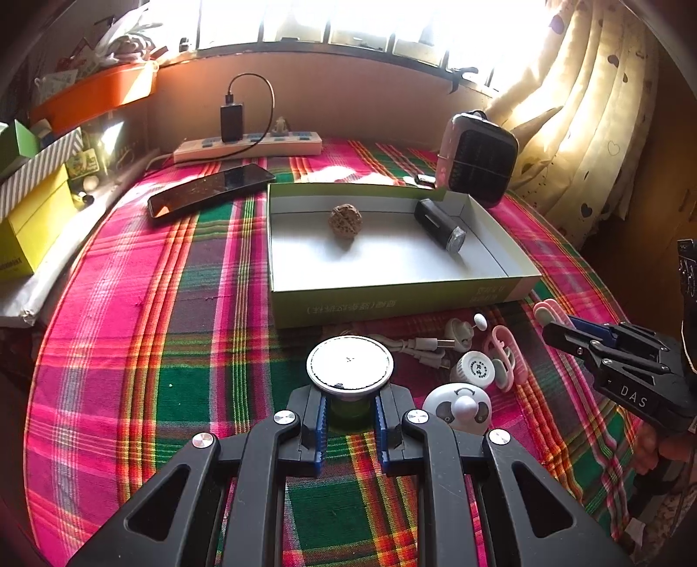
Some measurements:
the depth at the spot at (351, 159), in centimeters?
41.7cm.
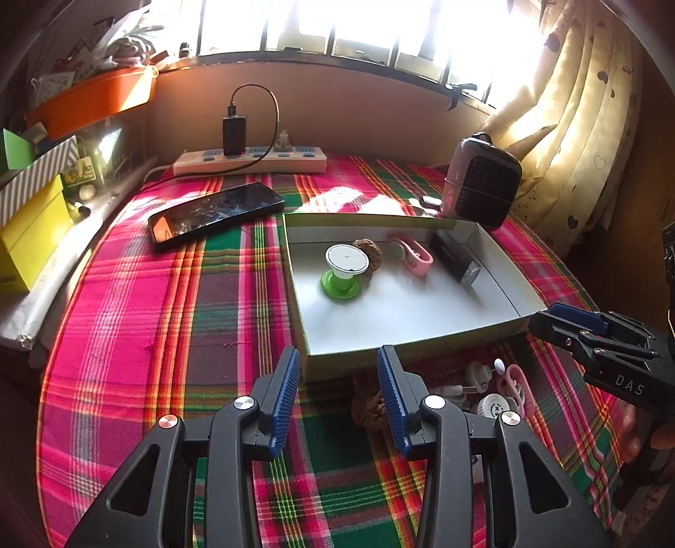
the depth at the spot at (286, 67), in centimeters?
37.6cm.
